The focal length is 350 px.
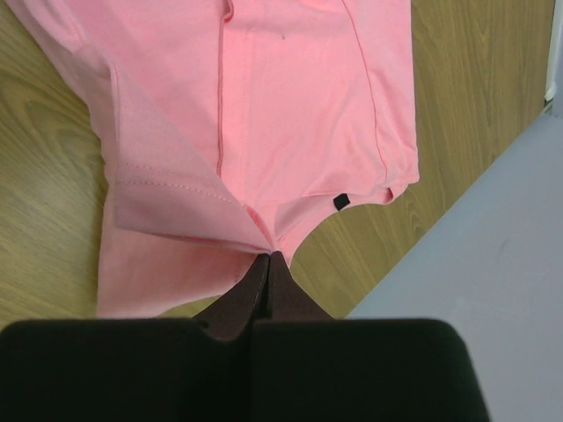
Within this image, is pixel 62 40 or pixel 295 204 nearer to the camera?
pixel 62 40

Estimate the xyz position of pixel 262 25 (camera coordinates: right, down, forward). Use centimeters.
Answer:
(-1.4, -12.4, 22.8)

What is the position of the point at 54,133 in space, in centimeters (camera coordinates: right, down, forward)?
(-13.1, -4.6, 19.6)

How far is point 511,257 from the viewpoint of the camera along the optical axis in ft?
1.54

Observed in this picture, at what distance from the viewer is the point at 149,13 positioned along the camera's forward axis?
19.4 centimetres

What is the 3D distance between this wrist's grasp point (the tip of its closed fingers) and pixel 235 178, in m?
0.13

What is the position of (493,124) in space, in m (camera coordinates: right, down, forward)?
(0.286, -0.122, 0.469)

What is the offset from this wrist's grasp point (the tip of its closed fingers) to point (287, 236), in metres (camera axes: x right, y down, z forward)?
(0.009, 0.002, 0.175)

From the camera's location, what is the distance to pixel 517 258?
46.7cm

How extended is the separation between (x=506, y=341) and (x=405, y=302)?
0.12 m

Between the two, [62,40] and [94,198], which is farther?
[94,198]

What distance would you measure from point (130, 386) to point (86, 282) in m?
0.25

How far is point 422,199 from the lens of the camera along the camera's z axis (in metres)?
0.45

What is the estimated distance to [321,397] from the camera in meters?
0.03

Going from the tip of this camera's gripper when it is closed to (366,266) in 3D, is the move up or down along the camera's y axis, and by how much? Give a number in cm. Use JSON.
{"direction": "down", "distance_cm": 4.8}

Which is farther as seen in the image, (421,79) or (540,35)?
(540,35)

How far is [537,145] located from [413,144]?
0.32 metres

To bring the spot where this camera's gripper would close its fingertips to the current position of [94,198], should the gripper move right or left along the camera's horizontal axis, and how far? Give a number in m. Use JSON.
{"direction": "left", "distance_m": 0.117}

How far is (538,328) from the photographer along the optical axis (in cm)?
42.0

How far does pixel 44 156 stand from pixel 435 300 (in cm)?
46.2

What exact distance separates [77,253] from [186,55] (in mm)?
149

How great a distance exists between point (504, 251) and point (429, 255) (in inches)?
3.91

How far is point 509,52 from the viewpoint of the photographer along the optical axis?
0.42 metres

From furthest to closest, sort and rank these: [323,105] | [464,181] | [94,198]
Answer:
[464,181]
[323,105]
[94,198]

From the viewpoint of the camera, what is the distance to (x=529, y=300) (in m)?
0.44

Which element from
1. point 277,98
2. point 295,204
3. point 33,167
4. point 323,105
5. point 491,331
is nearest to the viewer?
point 33,167

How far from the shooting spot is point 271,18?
0.750 feet
